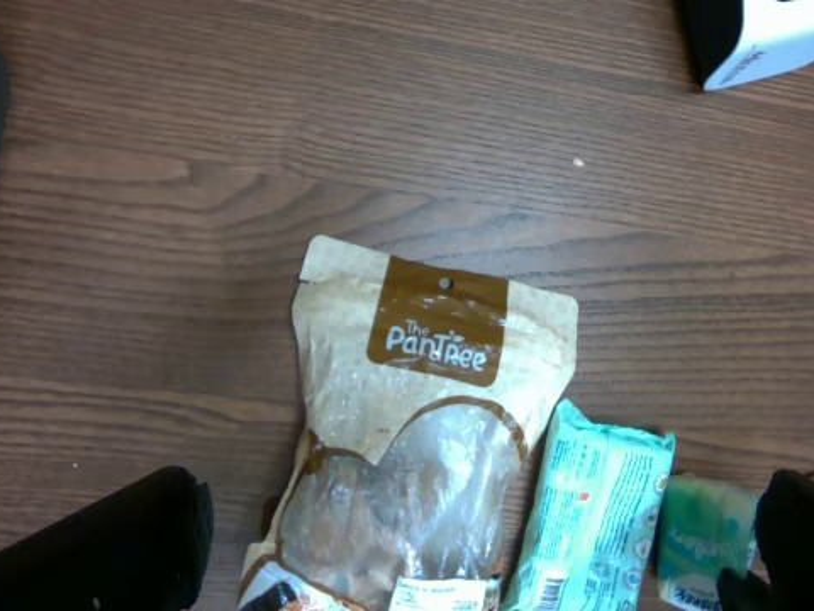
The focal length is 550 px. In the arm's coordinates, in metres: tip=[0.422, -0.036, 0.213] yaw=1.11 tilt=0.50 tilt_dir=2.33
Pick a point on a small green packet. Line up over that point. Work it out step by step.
Small green packet: at (708, 516)
Where the gripper would land: (396, 376)
Error right in the picture ≈ 0.167 m
Error up in the picture ≈ -0.077 m
Picture right, in the arm's axes = (cos(yaw), sin(yaw)) = (cos(1.11), sin(1.11)) = (0.445, 0.896)
Picture up, in the arm's axes = (-sin(yaw), cos(yaw)) = (-0.896, 0.445)
Move = error right × picture right + error up × picture up = 0.167 × (0.445, 0.896) + (-0.077) × (-0.896, 0.445) = (0.143, 0.115) m
New position = tip + move = (0.422, -0.036) + (0.143, 0.115) = (0.565, 0.079) m
Distance to move = √(0.143² + 0.115²) = 0.184 m
Lined up before moving (within 0.02 m)? 0.184 ≥ 0.02, so no
